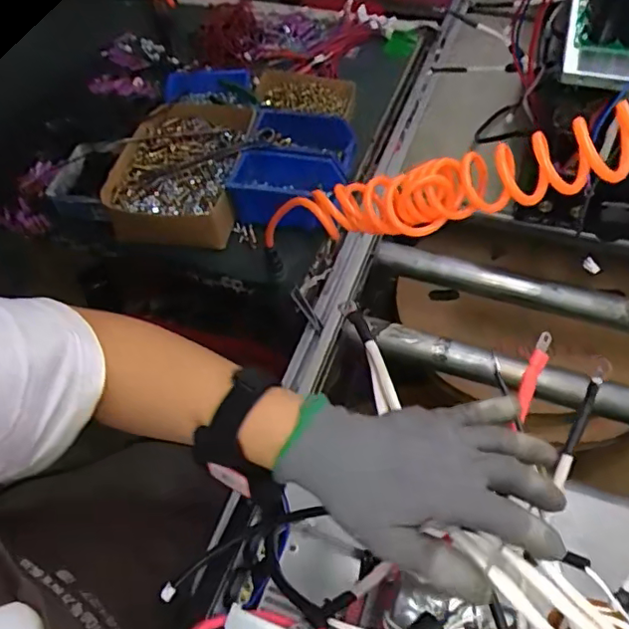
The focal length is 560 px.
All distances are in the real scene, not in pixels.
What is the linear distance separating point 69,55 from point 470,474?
3.359 ft

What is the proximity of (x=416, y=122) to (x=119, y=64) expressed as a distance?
0.550m

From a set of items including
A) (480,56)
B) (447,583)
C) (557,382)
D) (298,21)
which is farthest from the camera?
(480,56)

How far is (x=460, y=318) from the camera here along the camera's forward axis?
98.5cm

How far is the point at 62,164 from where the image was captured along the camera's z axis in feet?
2.791

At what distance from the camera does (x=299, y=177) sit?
0.849 meters

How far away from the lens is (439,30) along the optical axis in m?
1.131

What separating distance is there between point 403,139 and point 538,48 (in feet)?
0.841

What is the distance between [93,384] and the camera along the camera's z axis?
0.344 metres

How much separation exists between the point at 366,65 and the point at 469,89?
0.612ft

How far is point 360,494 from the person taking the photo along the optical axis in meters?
0.336

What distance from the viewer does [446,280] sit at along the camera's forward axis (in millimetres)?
856

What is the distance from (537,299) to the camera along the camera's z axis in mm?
820

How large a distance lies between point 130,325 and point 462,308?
70.8 cm

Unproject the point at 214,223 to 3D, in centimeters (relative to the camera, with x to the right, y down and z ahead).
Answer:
(-14.1, -12.8, 79.1)

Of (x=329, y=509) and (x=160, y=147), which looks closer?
(x=329, y=509)

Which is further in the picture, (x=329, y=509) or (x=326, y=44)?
(x=326, y=44)

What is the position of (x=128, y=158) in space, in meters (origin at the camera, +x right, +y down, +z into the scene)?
(-0.278, -0.234, 0.844)

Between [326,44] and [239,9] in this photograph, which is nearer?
[239,9]

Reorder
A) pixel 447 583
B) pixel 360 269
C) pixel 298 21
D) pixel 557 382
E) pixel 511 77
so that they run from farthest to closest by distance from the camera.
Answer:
pixel 298 21
pixel 511 77
pixel 360 269
pixel 557 382
pixel 447 583

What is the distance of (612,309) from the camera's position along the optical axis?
0.784 m

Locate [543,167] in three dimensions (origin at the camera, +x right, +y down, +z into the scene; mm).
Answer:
(188, -120, 461)

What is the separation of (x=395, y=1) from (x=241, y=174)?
4.102 feet
